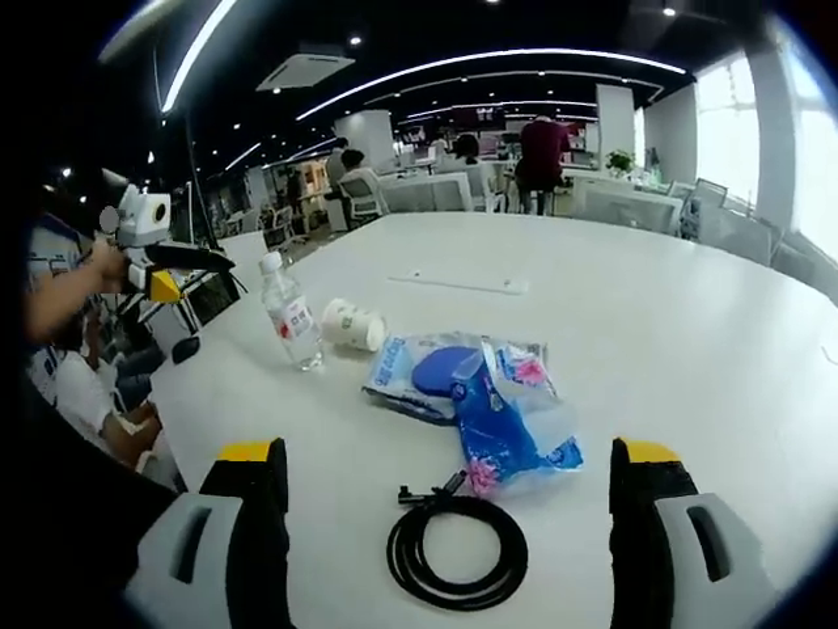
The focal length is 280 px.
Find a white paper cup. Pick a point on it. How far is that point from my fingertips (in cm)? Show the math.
Where the fingertips would meet: at (464, 433), depth: about 12.8 cm
White paper cup: at (350, 326), depth: about 38.5 cm
Forward = object depth - fingertip depth = 38.5 - 12.8 = 25.7 cm
Right of the fingertips: about -14.3 cm
Down from the fingertips: about -4.6 cm
Total distance = sqrt(forward^2 + right^2 + down^2) = sqrt(25.7^2 + (-14.3)^2 + (-4.6)^2) = 29.8 cm
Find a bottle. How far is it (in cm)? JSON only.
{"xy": [283, 300], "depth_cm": 32.9}
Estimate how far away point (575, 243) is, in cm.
70.9
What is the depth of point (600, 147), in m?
3.726
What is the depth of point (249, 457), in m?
0.075
